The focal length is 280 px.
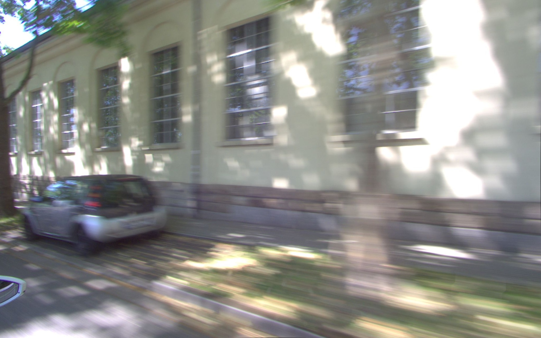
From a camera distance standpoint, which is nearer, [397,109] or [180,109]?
[397,109]

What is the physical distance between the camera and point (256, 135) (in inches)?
325

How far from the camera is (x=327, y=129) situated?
653 centimetres

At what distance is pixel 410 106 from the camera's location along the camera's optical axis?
239 inches

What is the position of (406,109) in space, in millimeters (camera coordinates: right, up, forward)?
(3011, 1383, 6140)

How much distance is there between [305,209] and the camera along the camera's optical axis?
21.9 ft

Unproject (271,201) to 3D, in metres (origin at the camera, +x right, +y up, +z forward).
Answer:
(0.01, -0.69, 7.21)

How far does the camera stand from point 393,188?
306 cm

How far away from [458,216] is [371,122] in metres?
3.40

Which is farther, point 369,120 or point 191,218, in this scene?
point 191,218

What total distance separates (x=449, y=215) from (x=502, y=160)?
1247 mm

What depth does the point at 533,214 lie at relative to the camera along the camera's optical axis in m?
4.57

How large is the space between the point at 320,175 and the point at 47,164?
15.0m

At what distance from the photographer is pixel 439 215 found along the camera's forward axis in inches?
207

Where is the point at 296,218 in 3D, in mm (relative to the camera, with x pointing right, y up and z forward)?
(634, -1061, 6813)

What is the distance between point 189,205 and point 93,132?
6734 mm

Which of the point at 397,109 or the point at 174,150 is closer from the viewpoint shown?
the point at 397,109

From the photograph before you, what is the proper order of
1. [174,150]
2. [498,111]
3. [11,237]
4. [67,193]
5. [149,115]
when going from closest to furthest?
[498,111] → [67,193] → [11,237] → [174,150] → [149,115]

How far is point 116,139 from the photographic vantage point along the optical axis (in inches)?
450

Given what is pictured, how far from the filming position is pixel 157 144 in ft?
31.9

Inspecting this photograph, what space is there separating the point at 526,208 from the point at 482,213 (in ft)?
1.99

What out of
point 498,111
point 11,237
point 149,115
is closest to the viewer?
point 498,111

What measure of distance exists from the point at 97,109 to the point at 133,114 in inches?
112
